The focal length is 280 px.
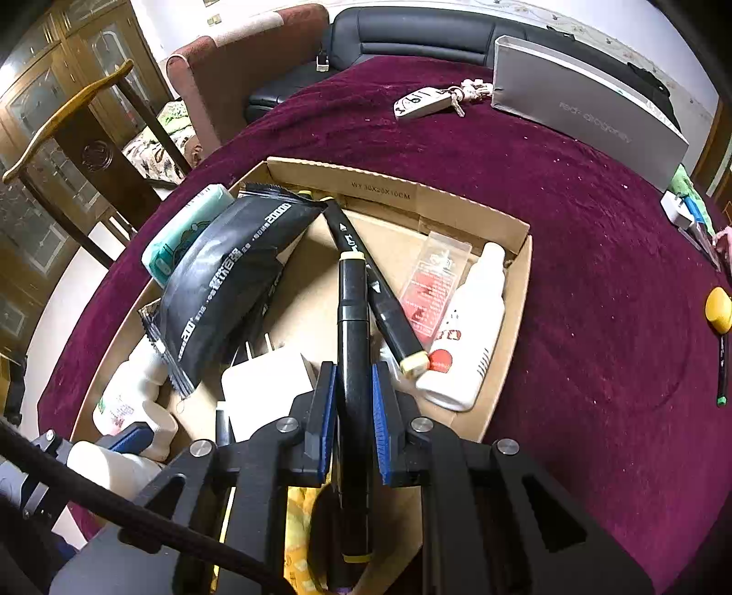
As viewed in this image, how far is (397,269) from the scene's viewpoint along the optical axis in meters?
0.174

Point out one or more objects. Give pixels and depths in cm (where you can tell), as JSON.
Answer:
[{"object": "white spray bottle", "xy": [467, 330], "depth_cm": 12.1}, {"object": "grey box", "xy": [590, 119]}, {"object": "key fob", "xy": [423, 103], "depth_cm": 25.9}, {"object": "small clear packet", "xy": [435, 279]}, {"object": "yellow-headed pen", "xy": [354, 336], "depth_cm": 12.1}]

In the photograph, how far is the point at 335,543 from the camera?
88 millimetres

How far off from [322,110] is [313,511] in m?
0.383

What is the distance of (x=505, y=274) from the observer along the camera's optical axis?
15.5cm

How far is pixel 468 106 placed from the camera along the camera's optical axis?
275mm

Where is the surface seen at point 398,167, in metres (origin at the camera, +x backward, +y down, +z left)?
(-0.229, -0.118, -0.041)

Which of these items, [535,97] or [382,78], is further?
[382,78]

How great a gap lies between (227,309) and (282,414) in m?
0.060

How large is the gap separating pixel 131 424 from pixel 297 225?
14.1 cm

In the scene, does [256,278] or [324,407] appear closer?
[324,407]

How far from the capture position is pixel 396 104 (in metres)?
0.272

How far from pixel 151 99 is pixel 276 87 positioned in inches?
85.67

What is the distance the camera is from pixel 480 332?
0.392 ft

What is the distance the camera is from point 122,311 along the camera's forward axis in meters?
0.193

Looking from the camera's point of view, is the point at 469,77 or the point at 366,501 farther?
the point at 469,77

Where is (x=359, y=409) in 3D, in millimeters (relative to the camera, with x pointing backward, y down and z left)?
(-108, 44, -3)

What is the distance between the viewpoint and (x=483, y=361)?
0.374 feet
